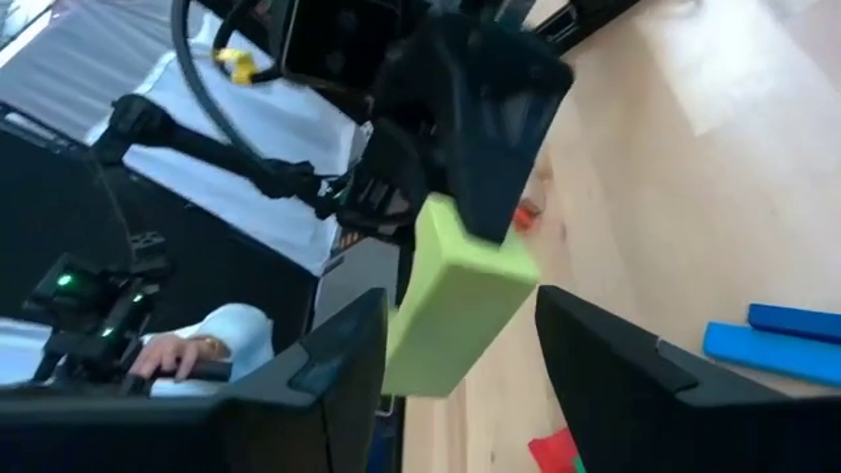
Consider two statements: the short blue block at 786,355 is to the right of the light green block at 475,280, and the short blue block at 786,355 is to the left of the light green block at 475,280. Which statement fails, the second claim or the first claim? the second claim
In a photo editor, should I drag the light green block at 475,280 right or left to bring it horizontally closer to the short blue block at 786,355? right
